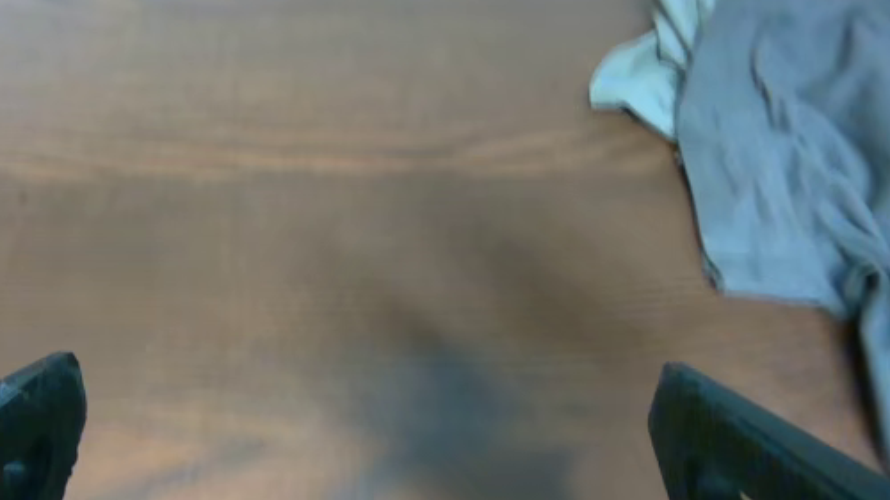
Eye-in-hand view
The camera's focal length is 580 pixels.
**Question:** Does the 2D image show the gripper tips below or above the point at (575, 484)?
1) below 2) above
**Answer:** 2) above

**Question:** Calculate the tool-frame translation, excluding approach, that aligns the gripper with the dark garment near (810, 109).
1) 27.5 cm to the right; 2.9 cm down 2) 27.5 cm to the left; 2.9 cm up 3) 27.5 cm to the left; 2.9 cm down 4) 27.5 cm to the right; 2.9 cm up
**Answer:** 1) 27.5 cm to the right; 2.9 cm down

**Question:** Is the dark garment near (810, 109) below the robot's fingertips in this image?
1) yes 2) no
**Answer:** 2) no

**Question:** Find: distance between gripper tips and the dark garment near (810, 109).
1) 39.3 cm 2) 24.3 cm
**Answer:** 1) 39.3 cm

